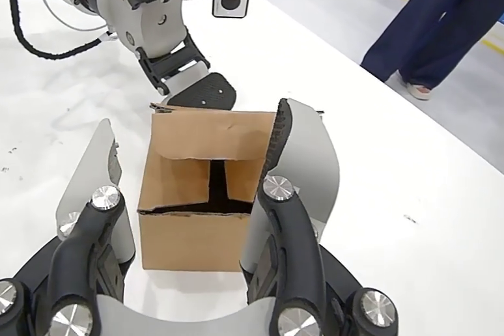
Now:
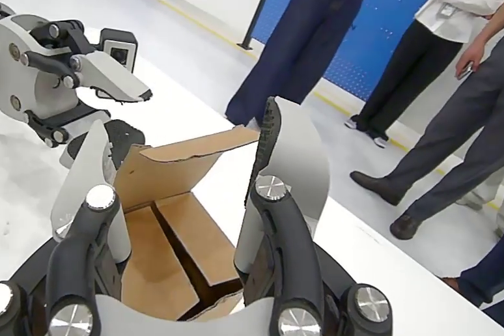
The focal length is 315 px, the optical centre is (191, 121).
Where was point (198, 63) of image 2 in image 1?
[330, 8]
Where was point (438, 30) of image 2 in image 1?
out of view
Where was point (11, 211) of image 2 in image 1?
[123, 142]
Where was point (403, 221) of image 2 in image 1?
out of view
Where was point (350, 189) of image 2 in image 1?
out of view
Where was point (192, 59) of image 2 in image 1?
[323, 4]
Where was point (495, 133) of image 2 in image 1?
out of view
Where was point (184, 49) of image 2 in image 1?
out of view
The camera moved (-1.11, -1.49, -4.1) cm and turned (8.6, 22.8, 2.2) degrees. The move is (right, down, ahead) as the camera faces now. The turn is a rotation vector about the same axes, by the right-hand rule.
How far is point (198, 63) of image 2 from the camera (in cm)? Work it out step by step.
Same point in image 1: (330, 8)
Lens distortion: too large to triangulate
Depth ≈ 241.9 cm
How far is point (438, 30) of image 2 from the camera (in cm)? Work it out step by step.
Same point in image 1: out of view, so can't triangulate
Depth ≈ 162.0 cm
